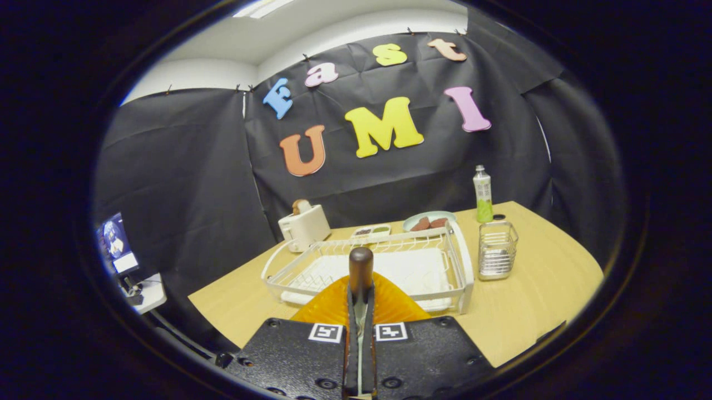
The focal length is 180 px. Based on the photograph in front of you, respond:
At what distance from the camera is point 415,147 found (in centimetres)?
79.1

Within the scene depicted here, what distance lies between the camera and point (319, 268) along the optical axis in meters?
0.46

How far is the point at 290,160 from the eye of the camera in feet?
3.31

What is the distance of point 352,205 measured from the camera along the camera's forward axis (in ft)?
3.13

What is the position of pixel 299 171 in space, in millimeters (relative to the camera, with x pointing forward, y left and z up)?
(1008, 366, 223)

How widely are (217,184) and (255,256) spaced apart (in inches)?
22.69

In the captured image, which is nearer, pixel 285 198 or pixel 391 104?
pixel 391 104

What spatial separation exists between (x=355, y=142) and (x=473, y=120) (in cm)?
63.1

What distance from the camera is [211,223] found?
76.0 centimetres

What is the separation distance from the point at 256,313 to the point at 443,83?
1.28 meters

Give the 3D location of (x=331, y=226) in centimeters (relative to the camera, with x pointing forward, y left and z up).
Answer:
(102.2, 17.0, -14.8)

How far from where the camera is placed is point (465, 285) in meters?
0.17

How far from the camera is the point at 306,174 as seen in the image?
1003 millimetres

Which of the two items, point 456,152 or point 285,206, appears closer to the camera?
point 456,152

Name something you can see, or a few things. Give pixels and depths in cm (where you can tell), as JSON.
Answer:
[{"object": "white dish rack", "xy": [463, 267]}, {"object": "monitor", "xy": [114, 243]}, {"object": "small tray", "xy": [371, 230], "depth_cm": 73.7}, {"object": "orange ribbed plate", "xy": [392, 305], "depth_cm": 8.7}, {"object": "wire basket", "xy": [497, 249]}, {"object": "green bottle", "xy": [483, 195], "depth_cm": 47.0}]

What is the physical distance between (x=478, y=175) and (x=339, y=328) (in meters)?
0.59

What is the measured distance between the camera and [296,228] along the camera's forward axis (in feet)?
2.08

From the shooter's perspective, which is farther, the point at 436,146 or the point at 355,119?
the point at 355,119
